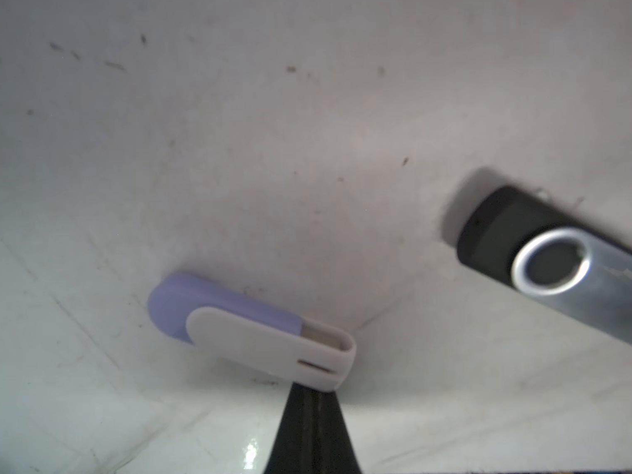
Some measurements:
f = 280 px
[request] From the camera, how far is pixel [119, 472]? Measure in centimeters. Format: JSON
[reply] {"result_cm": 13.2}
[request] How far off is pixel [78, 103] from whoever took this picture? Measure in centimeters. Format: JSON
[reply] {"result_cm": 6.6}
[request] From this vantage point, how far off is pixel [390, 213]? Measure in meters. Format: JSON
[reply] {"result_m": 0.069}
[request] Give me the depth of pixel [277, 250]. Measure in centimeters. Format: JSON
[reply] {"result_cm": 7.6}
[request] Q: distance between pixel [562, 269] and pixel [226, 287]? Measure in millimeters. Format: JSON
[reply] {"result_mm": 83}
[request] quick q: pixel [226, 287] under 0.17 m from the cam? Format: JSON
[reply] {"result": true}
